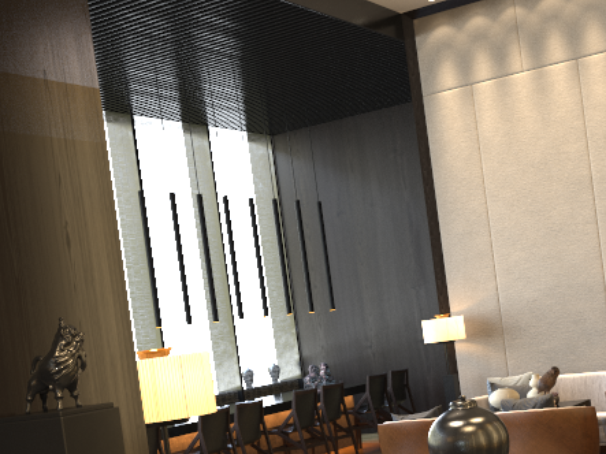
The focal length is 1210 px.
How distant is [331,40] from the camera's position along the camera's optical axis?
11282mm

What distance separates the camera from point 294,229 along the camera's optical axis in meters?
15.7

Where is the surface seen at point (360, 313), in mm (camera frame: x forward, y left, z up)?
(15217, -716, -1088)

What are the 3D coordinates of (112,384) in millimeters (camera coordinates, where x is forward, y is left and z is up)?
(3625, 576, -476)

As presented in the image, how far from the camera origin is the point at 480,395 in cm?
1129

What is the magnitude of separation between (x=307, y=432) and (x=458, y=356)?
1.66m

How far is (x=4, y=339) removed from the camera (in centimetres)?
325

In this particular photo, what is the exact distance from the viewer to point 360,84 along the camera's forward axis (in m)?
13.4

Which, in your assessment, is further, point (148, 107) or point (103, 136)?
point (148, 107)

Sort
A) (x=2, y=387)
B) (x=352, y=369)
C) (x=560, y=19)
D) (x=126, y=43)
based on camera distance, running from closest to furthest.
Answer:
(x=2, y=387) < (x=126, y=43) < (x=560, y=19) < (x=352, y=369)

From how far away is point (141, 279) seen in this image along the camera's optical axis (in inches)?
510

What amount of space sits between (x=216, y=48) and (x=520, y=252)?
129 inches

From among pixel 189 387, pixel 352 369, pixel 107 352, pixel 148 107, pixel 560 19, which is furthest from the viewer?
pixel 352 369

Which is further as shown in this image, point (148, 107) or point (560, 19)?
point (148, 107)

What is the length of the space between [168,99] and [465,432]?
8.68 meters

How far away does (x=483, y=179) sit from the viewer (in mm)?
11337

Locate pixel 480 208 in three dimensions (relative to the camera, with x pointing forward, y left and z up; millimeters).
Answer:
(11338, -1615, 153)

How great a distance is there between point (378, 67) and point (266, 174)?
333 cm

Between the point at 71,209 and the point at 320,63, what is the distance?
8723 mm

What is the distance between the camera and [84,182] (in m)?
3.67

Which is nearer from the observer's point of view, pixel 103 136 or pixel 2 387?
pixel 2 387

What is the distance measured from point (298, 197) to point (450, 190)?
4.42 m

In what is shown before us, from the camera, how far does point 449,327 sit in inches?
433
